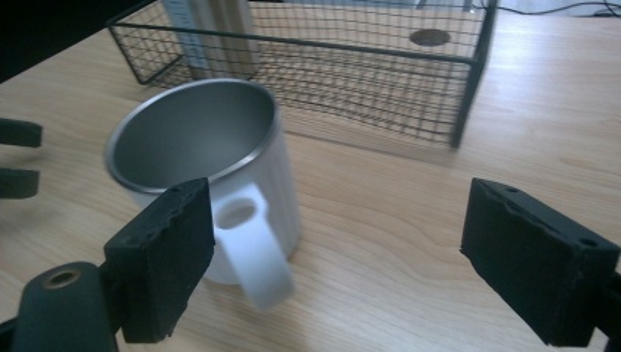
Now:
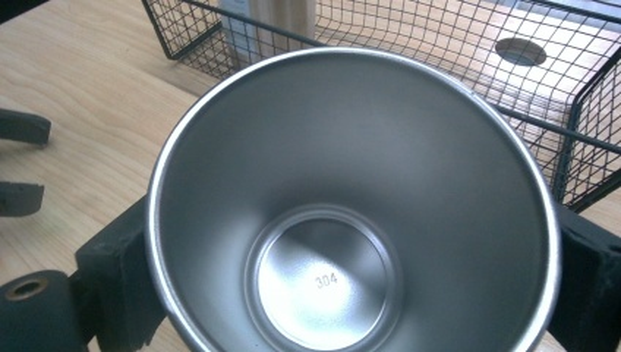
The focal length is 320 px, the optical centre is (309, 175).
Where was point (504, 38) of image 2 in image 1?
[416, 30]
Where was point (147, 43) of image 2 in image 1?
[122, 78]
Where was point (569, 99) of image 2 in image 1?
hidden
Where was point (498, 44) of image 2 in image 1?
[413, 36]
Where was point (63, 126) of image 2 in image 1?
[52, 144]
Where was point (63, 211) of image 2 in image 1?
[51, 203]
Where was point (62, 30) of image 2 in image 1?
[51, 80]
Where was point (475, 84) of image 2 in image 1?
[393, 64]
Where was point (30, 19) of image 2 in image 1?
[25, 77]
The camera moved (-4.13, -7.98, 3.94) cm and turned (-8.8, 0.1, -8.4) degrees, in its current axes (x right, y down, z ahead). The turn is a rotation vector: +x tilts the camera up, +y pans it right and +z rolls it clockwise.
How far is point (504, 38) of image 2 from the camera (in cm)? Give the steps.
Match in image 1: (416, 30)
Lens distortion: small
Corrected for the turn = (416, 30) rotated by (8.8, -0.1, 8.4) degrees = (450, -14)
Parallax in x = 450 - 504 = -54 px
Pixels from centre = 450 - 309 = 141 px
Depth = (focal length · move right - pixels from centre · move ahead) / parallax = (320 · (-4.13) - 141 · 3.94) / (-54) = (-1321.6 - 555.54) / (-54) = -1877.14 / (-54) = 34.8 cm
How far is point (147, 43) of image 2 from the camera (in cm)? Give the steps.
Match in image 1: (122, 78)
Lens distortion: small
Corrected for the turn = (122, 78) rotated by (8.8, -0.1, 8.4) degrees = (129, -8)
Parallax in y = -8 - 43 = -51 px
Pixels from centre = -8 - 175 = -183 px
Depth = (focal length · move down - pixels from centre · move ahead) / parallax = (320 · (-7.98) - (-183) · 3.94) / (-51) = (-2553.6 - (-721.02)) / (-51) = -1832.58 / (-51) = 35.9 cm
